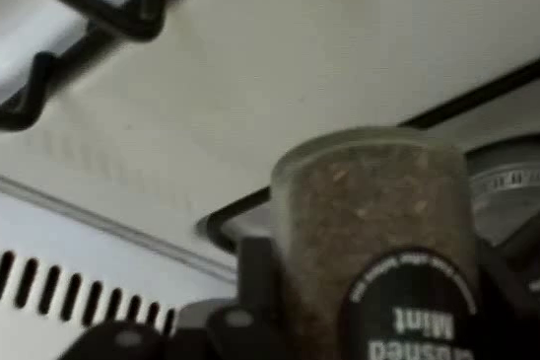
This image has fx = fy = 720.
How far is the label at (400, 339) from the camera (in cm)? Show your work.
Real size ≈ 2.6 cm
Edges: (341, 347), (479, 330)
Size in the image = √((479 − 341)² + (347 − 330)²) = 139 px
Depth = focal length × real size / size in the image = 720 × 2.6 / 139 = 13.5 cm
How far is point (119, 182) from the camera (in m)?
0.296
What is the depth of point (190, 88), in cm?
24.0
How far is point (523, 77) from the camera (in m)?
0.233
